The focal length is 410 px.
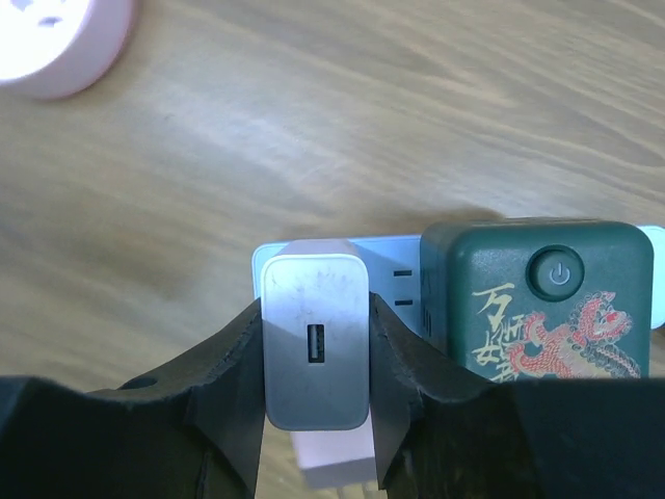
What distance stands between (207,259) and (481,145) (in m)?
0.145

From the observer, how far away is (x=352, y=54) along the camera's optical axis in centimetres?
19.1

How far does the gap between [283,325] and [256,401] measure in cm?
2.2

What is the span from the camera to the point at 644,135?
18.8 centimetres

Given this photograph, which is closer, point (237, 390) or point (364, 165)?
point (237, 390)

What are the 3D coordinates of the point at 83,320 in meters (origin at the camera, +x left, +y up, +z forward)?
(0.132, -0.036, 0.215)

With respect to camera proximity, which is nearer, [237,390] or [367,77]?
[237,390]

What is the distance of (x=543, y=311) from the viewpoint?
116 mm

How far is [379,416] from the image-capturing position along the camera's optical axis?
0.318ft

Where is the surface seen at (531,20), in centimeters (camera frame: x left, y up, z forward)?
(-9.0, 10.6, 18.5)

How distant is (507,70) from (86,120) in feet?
0.670

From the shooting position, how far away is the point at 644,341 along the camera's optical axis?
0.116 metres

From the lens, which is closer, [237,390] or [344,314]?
[237,390]

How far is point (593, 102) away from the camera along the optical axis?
0.188m

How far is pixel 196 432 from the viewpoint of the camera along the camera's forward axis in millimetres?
66

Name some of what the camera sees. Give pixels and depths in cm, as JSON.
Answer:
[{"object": "light-blue plastic power strip", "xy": [400, 283], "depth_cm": 17.5}, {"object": "dark-green adapter block", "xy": [535, 301], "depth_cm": 11.6}]

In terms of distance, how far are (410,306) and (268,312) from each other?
0.077 m

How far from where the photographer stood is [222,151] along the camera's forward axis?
0.200 meters
